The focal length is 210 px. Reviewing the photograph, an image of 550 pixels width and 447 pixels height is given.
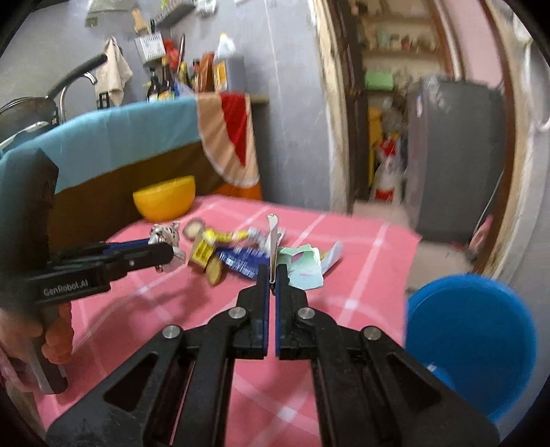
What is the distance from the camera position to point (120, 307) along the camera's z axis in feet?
0.606

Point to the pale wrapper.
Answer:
(273, 241)

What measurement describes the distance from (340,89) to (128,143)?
61.4 centimetres

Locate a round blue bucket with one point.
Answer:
(471, 344)

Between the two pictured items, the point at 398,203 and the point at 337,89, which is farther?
the point at 398,203

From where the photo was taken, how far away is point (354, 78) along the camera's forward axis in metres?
1.097

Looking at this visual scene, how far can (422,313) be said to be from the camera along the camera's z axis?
0.812ft

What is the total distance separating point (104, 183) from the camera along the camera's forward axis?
0.306 metres

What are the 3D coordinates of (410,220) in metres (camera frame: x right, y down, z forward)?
(0.832, 0.009, 1.059)

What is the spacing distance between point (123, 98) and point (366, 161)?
4.864 feet

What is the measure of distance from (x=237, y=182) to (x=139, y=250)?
1.632 ft

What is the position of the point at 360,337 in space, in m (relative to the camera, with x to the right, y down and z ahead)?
(0.033, 0.044, 0.065)

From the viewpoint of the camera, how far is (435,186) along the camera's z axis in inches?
30.65

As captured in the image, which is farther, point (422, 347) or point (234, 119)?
point (234, 119)

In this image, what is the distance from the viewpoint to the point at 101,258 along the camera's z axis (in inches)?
4.00

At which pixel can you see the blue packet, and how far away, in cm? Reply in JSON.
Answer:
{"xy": [241, 263], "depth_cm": 23.1}

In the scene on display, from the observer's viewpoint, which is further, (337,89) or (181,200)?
(337,89)

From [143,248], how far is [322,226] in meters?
0.245

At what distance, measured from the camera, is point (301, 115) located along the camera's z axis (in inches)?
25.12

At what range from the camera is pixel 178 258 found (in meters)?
0.161
